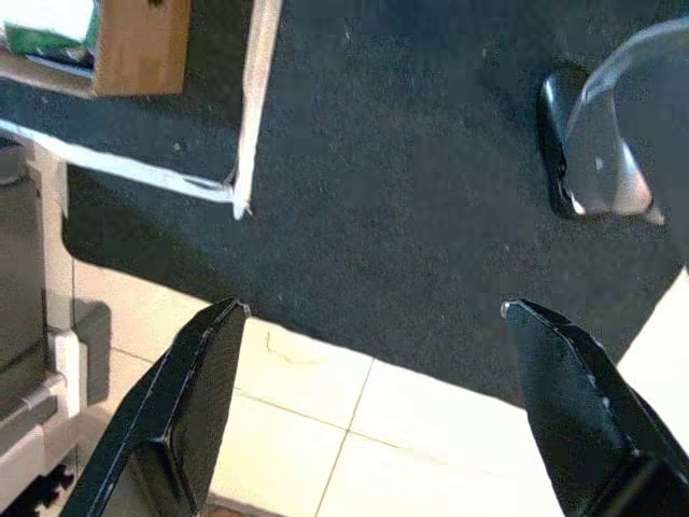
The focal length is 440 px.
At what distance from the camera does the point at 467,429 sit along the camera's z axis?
77.6 centimetres

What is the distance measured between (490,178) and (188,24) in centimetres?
45.8

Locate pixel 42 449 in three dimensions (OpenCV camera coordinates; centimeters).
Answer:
(-62.4, 39.4, 89.0)

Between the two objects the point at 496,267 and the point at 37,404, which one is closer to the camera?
the point at 496,267

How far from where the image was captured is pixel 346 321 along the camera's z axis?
2.406 feet

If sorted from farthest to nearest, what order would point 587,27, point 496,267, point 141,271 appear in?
1. point 141,271
2. point 496,267
3. point 587,27

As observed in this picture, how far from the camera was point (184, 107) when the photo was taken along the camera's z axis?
65.0cm

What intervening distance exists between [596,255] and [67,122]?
83.6 cm

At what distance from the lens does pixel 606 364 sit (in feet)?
0.254

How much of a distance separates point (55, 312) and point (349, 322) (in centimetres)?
57.4

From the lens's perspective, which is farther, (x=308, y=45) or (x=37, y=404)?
(x=37, y=404)

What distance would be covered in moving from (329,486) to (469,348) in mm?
448

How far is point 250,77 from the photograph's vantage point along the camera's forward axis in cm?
61.2

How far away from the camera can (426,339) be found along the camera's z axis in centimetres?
71.5

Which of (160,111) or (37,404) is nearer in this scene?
(160,111)

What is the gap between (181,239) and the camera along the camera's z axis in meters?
0.744

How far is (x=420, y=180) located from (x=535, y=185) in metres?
0.155

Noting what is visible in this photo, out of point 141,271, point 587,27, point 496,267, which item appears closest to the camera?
point 587,27

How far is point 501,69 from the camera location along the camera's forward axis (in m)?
0.551

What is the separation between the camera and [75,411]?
942mm

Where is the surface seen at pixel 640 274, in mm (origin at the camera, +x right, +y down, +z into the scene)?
(410, 24, 609)

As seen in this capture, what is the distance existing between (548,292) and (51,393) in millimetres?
936

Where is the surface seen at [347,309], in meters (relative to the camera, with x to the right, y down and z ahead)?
(0.000, 0.087, 0.724)
